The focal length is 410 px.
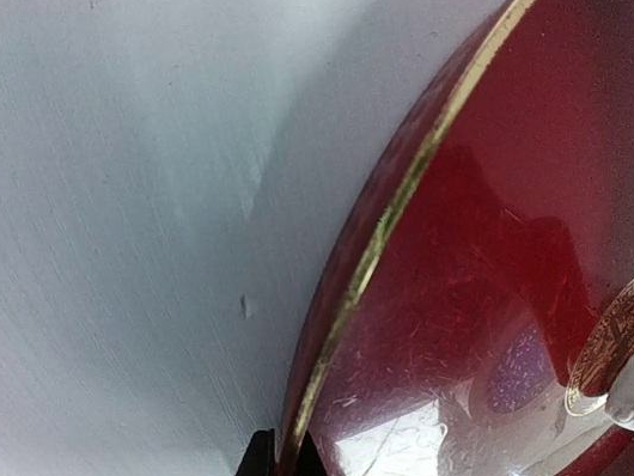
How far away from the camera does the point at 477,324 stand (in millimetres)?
101

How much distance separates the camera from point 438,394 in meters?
0.106

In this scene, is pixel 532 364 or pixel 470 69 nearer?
pixel 470 69

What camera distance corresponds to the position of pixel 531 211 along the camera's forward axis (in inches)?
3.73

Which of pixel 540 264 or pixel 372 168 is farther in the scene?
pixel 540 264

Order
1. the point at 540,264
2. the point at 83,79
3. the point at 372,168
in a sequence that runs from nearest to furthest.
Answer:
the point at 83,79 < the point at 372,168 < the point at 540,264

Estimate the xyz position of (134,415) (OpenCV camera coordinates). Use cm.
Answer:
(-4.3, 4.3, 8.4)

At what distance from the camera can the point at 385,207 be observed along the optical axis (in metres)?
0.076

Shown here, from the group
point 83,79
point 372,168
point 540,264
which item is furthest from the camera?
point 540,264

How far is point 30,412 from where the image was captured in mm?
76

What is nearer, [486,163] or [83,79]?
[83,79]

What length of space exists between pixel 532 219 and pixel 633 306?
0.284 feet

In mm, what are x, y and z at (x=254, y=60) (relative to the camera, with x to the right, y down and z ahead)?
(-11, -31, 67)

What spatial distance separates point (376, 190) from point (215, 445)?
2.93 inches

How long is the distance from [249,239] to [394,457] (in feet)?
0.267

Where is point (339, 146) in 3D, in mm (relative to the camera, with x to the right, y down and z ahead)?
(4, -17, 77)

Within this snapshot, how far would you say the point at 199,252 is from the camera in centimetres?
7.6

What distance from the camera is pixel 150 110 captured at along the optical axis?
0.065m

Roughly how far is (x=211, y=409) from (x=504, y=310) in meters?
0.080

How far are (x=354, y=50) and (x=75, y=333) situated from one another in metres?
0.080

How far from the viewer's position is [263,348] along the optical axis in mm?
87

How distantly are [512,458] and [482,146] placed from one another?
0.130 m

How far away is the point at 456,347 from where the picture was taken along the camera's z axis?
0.101 meters
